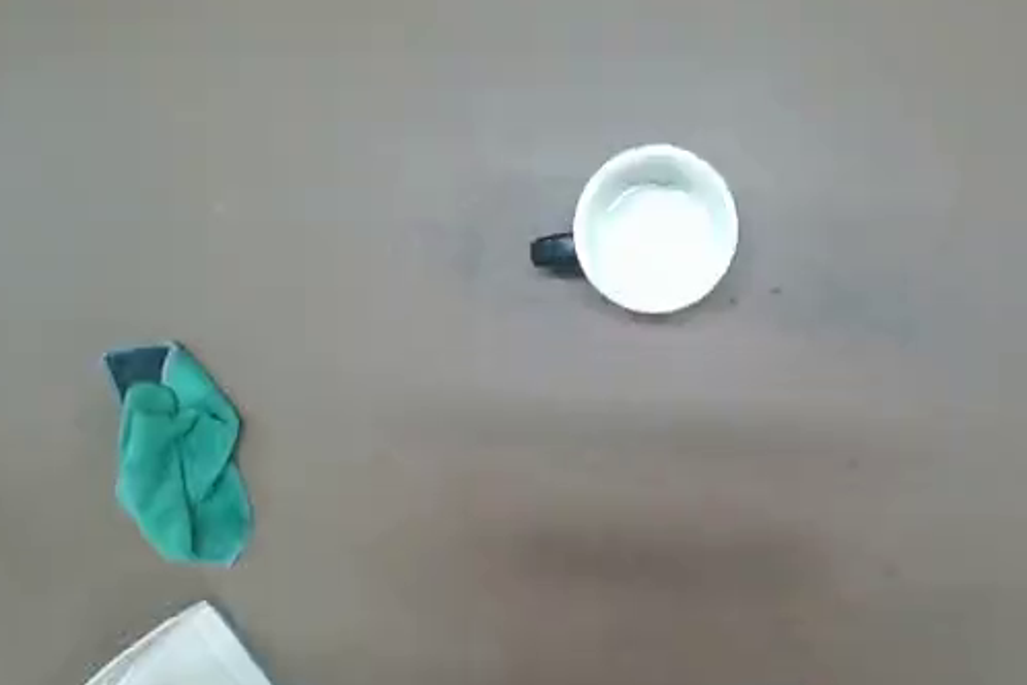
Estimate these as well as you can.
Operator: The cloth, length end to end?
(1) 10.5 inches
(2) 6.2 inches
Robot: 2
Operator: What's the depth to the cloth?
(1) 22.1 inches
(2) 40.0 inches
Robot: 1
